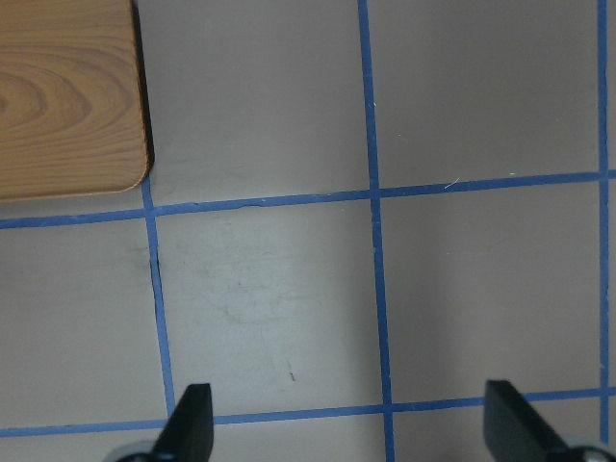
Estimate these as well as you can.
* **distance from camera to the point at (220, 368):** 493 millimetres
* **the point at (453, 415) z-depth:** 496 millimetres
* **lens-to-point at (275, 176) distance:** 471 millimetres
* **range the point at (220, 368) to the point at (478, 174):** 349 millimetres
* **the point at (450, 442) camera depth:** 499 millimetres
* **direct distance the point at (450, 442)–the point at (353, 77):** 414 millimetres
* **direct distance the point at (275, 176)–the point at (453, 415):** 329 millimetres
